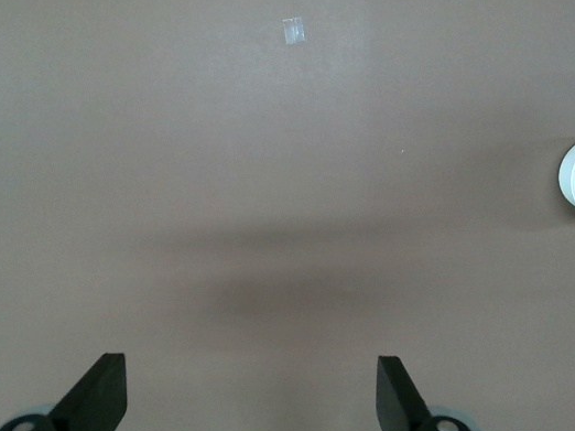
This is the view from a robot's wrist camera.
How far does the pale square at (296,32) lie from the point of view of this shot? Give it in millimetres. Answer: 530 millimetres.
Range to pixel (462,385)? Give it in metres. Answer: 0.635 metres.
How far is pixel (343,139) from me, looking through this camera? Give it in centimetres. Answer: 55.9 centimetres.
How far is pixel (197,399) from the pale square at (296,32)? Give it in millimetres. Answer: 538 millimetres.
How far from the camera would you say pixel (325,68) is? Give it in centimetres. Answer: 54.0 centimetres.
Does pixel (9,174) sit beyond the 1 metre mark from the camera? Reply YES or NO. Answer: NO.
